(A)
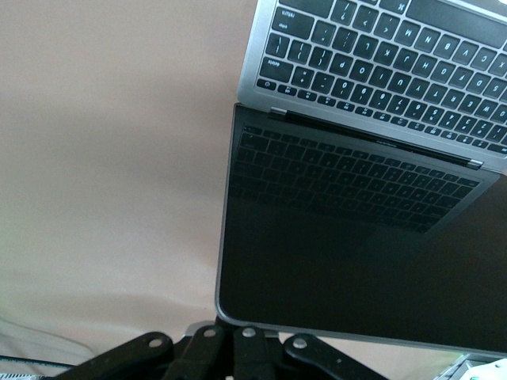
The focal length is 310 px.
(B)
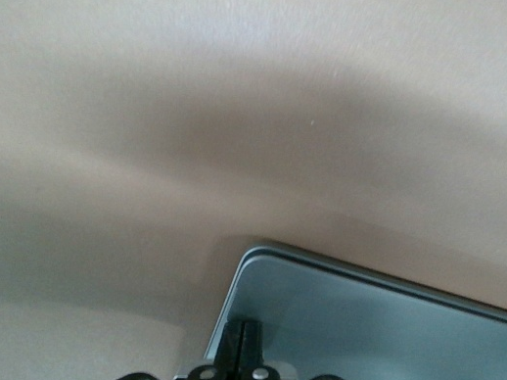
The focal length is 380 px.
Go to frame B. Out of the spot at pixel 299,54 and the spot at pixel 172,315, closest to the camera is the spot at pixel 299,54.
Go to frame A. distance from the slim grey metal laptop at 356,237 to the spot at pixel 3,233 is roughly 382 millimeters
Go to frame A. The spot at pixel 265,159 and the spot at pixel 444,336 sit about 146 millimeters from each other.
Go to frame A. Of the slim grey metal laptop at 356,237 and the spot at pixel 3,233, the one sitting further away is the spot at pixel 3,233.
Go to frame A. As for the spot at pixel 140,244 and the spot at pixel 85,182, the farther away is the spot at pixel 140,244.
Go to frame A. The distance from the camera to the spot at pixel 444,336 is 147 millimeters.
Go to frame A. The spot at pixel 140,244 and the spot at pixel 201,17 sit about 252 millimeters from each other.
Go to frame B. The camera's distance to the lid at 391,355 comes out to 173 millimeters.
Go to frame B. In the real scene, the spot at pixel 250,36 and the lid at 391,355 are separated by 152 millimeters, point to point.
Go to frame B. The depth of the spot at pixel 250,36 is 129 millimeters.
